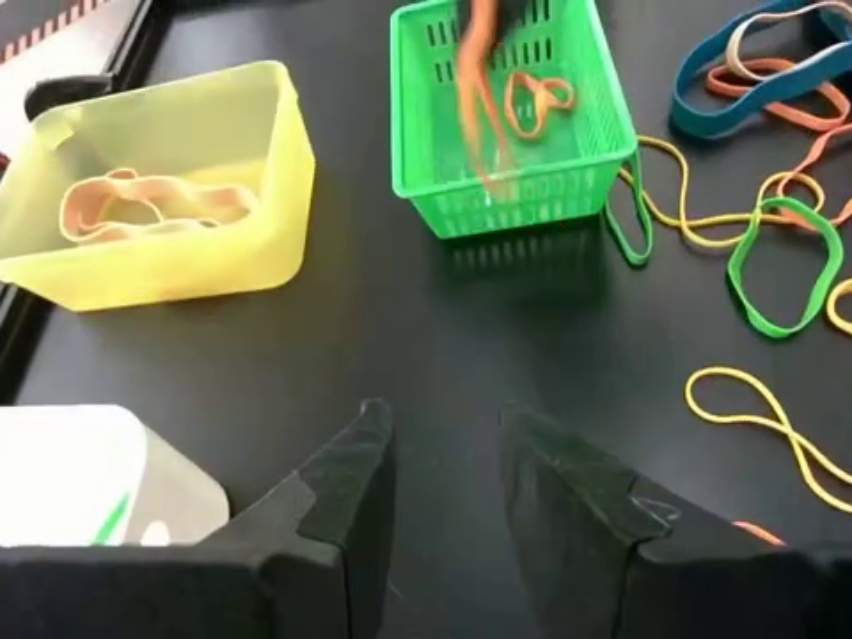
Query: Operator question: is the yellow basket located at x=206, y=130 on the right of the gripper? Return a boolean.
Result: False
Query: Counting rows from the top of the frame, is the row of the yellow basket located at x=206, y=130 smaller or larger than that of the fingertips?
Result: The row number is smaller for the yellow basket located at x=206, y=130.
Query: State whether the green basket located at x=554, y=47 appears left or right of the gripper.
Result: I'm going with right.
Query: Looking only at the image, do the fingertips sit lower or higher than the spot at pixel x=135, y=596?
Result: The fingertips are higher in the image.
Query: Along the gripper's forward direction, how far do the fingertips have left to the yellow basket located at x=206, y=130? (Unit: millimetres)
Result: 297 millimetres forward.
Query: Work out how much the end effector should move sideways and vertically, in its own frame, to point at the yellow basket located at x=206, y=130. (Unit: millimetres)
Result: It's 134 millimetres left and 47 millimetres up in the gripper's frame.
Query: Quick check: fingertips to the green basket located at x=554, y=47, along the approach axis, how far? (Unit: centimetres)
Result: 29.7 centimetres along the approach axis.
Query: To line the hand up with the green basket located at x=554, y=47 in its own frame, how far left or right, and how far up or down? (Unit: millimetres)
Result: In gripper coordinates, pointing the fingers straight at the green basket located at x=554, y=47 calls for a shift of 88 millimetres right and 97 millimetres up.
